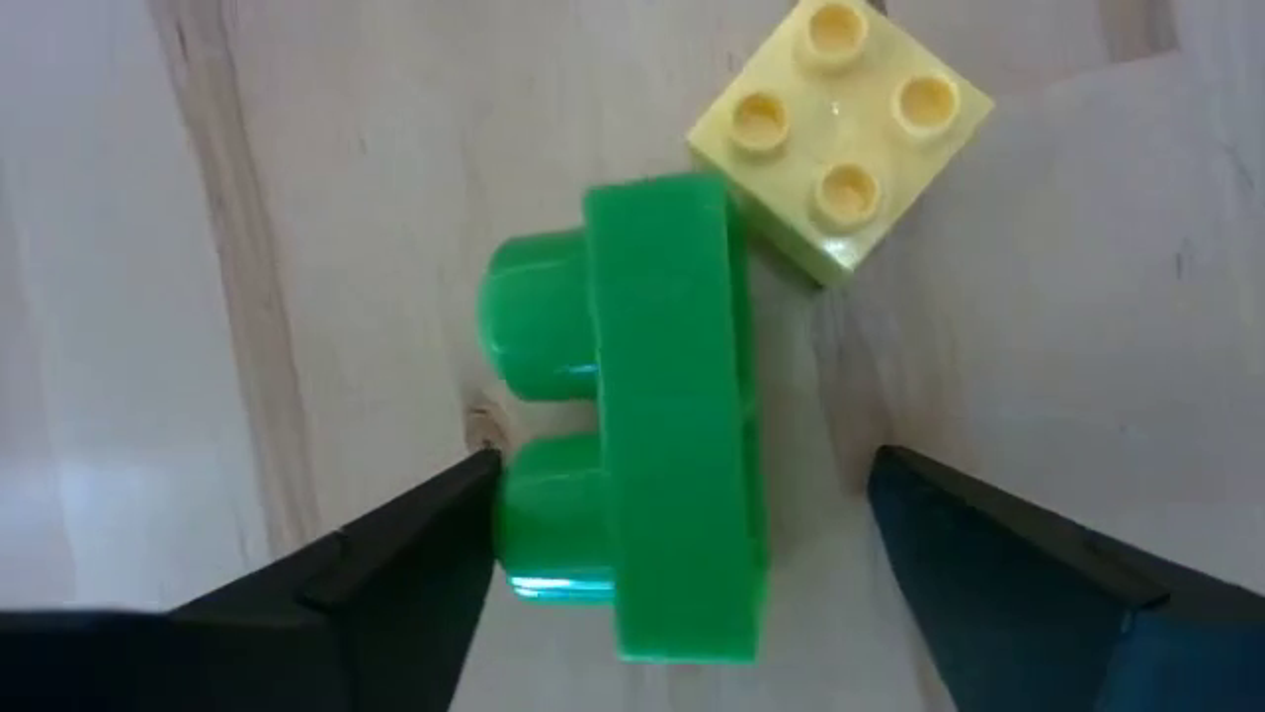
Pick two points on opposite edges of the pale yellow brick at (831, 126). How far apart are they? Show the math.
Real size ≈ 2.9 cm
Opposite edges: (752, 57), (914, 199)
Apparent size = √((914 − 752)² + (199 − 57)²) = 215 px
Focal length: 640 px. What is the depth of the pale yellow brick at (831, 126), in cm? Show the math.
Distance = focal length × real size / apparent size = 640 × 2.9 / 215 = 8.6 cm
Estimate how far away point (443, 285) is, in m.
0.11
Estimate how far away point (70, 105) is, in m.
0.12
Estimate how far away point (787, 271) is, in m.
0.11
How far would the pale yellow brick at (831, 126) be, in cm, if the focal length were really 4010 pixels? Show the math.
Distance = focal length × real size / apparent size = 4010 × 2.9 / 215 = 54.1 cm
